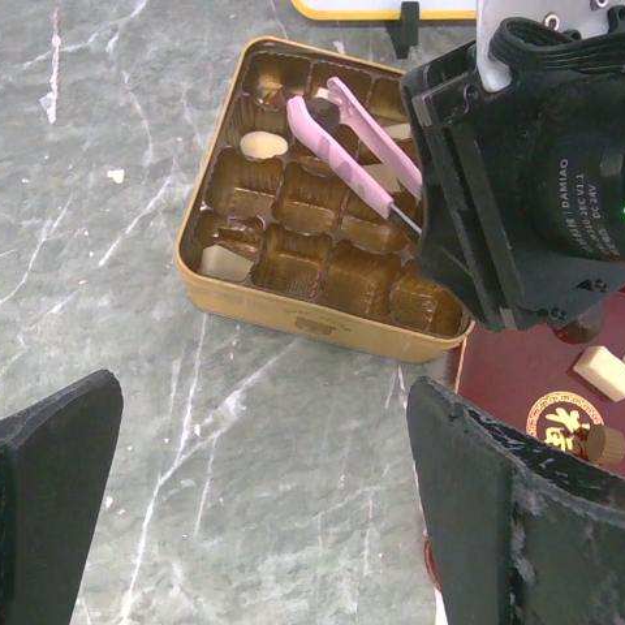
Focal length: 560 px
My fingers vs the tin at (319, 317): how far apart, left to right? (Unit: inches)
Answer: 1.0 inches to the right
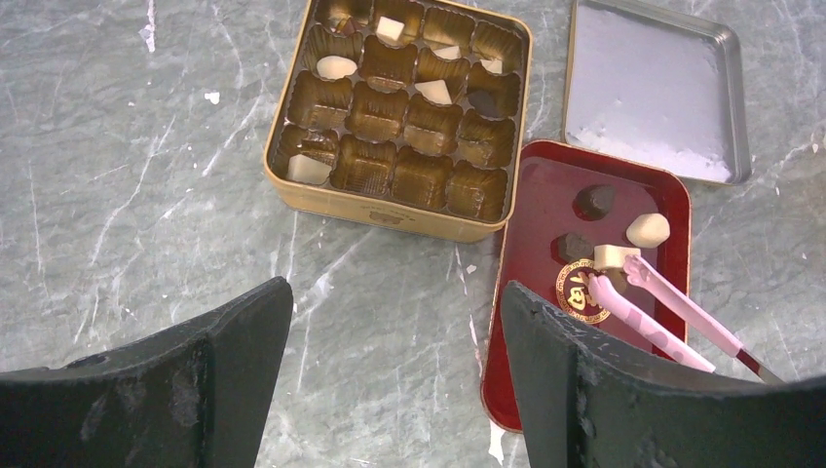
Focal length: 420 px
My fingers vs the cream ball: how far apart, left to right? (Unit: inches)
Answer: 8.3 inches to the right
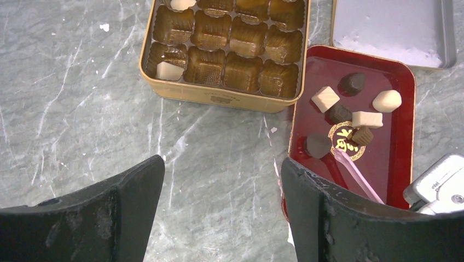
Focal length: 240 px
My fingers vs the gold tin at (219, 98): how far apart, left to right? (Unit: inches)
Answer: 0.4 inches to the left
